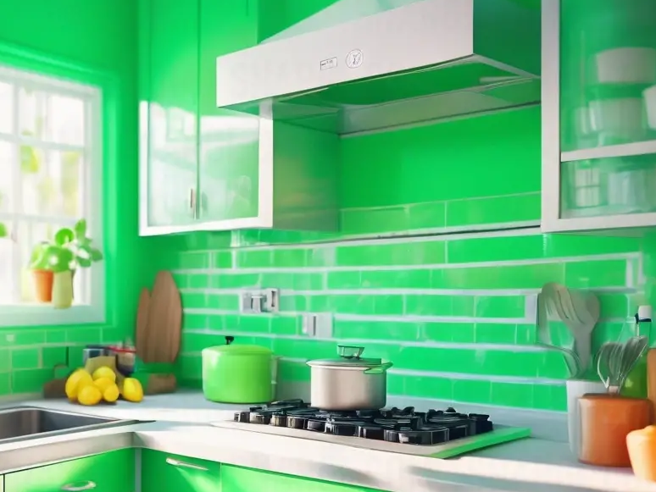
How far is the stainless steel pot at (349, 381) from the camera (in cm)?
230.1
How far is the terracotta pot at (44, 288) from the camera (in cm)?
304.3
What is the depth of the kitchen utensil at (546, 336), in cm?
233.6
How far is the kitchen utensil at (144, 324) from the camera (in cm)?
334.4
